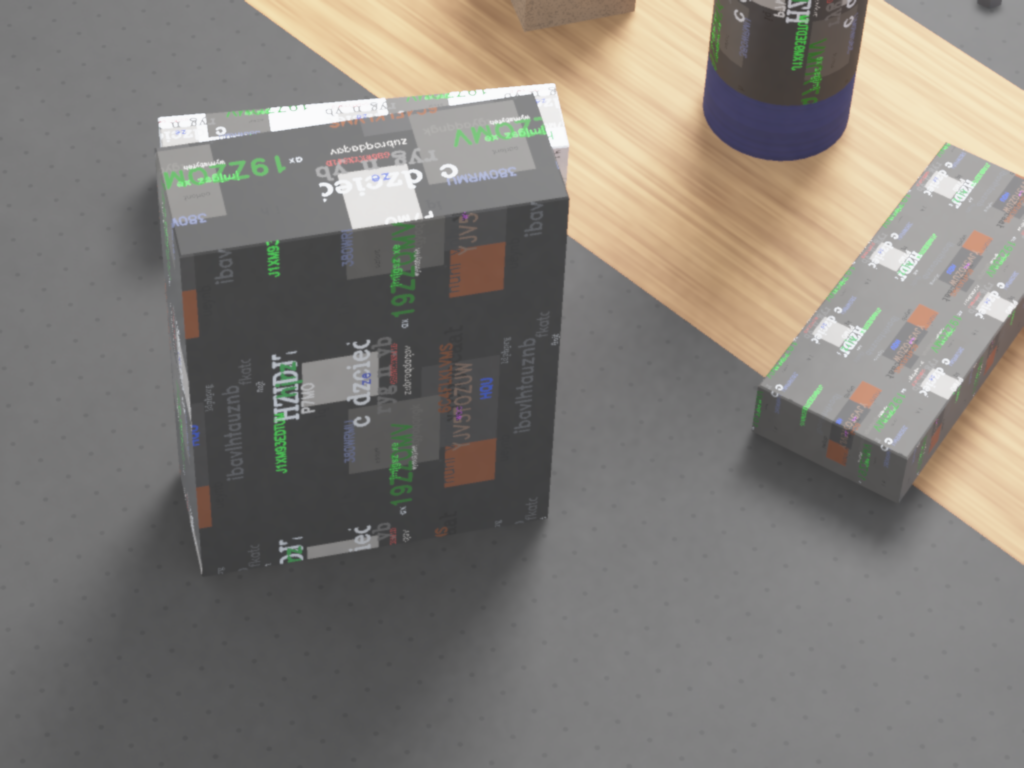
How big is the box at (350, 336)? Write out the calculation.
Real size ≈ 17.0 cm
Endpoints: (171, 363), (561, 306)
Size in the image = sqrt((561 - 171)^2 + (363 - 306)^2) = 394 px
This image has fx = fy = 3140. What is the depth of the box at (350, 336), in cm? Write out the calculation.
Depth = focal length * real size / size in the image = 3140 * 17.0 / 394 = 135.5 cm
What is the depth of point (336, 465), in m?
1.38
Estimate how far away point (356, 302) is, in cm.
130.0
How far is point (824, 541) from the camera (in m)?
1.44
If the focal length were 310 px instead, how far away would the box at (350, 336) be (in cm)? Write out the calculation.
Depth = focal length * real size / size in the image = 310 * 17.0 / 394 = 13.4 cm
